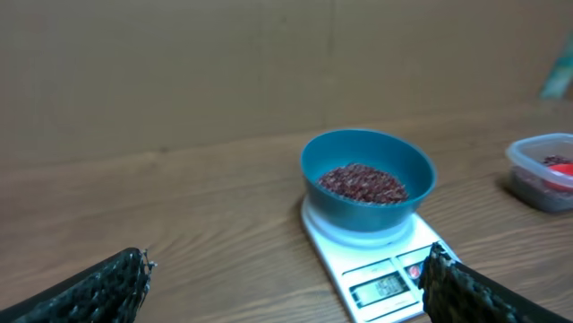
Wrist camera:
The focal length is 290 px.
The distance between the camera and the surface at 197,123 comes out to fifty-eight centimetres.
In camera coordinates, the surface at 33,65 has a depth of forty-five centimetres.
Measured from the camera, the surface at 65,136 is fifty-one centimetres away.
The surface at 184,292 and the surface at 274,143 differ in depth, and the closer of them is the surface at 184,292.
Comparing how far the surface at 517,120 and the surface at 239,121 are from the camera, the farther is the surface at 517,120.
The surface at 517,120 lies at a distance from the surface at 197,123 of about seventy-five centimetres.
